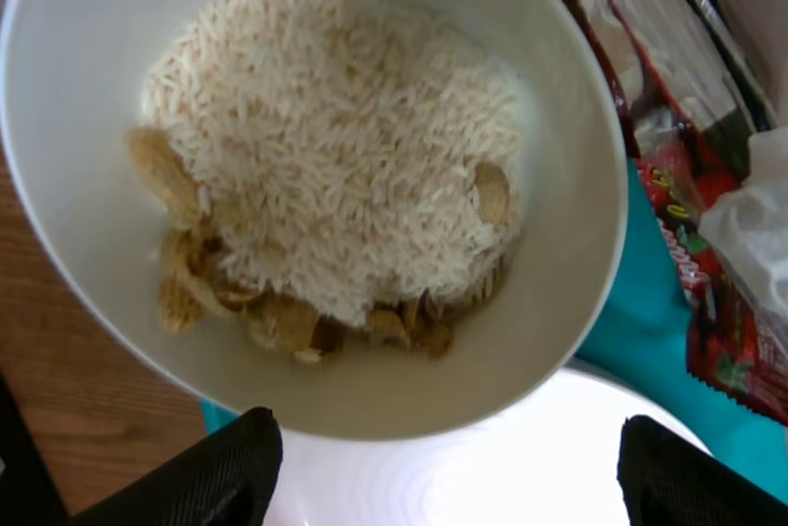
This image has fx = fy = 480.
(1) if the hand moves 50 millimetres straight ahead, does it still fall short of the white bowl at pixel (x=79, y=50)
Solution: No.
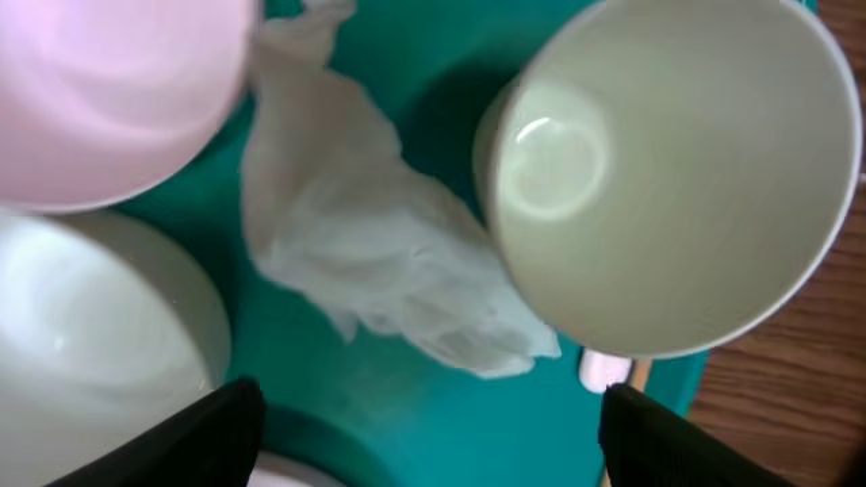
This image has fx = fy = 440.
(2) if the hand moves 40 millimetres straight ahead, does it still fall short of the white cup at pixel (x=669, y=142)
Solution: Yes.
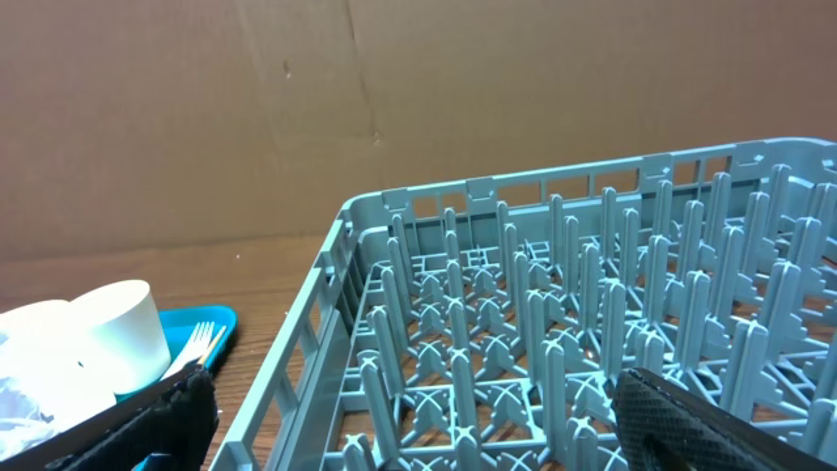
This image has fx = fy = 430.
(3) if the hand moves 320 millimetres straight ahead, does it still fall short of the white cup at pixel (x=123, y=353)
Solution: No.
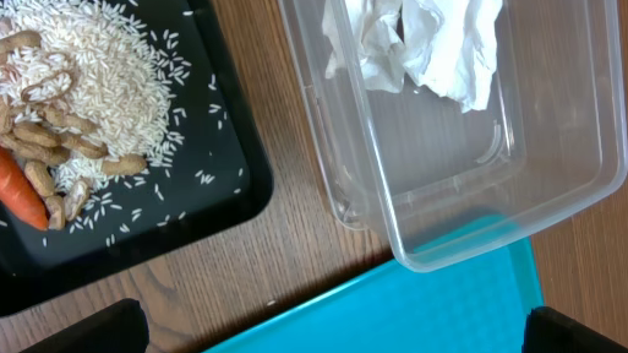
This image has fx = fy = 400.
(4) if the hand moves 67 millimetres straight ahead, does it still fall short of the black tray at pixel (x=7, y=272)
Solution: Yes.
